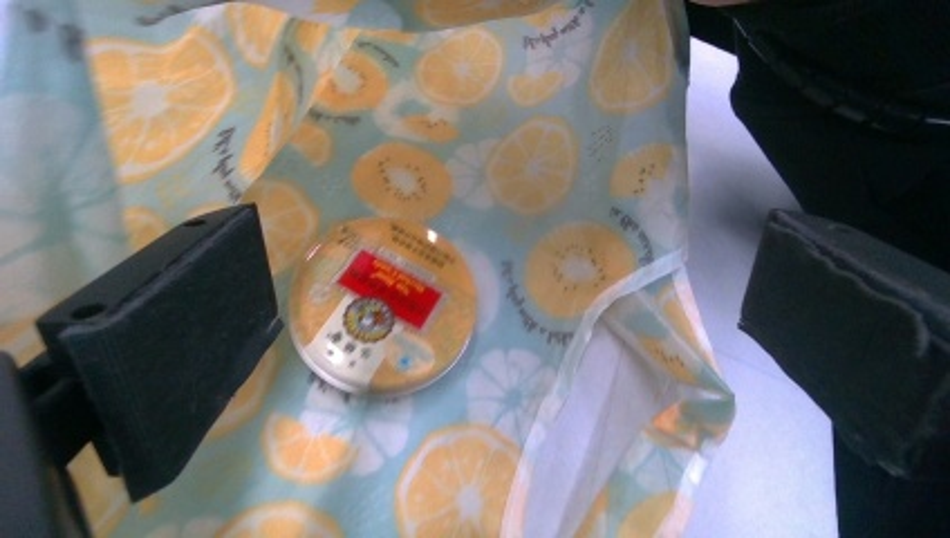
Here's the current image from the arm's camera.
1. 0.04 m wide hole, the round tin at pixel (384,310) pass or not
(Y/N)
N
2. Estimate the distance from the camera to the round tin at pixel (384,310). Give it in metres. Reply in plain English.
0.180 m from the camera.
